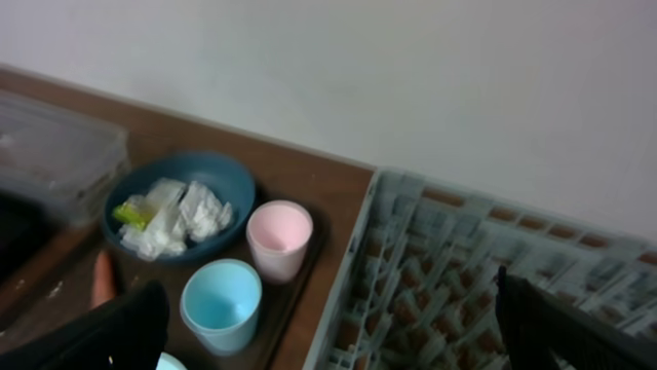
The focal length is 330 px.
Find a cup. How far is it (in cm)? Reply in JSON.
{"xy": [279, 226], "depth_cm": 43.0}
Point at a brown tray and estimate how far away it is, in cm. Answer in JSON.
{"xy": [60, 307], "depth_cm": 38.8}
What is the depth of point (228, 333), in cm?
31.4
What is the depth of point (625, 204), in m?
0.52
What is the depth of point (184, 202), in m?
0.47
